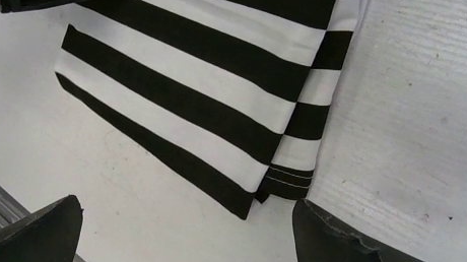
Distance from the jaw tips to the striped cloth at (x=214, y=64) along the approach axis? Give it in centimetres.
12.2 cm

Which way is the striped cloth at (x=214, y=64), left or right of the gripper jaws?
Right

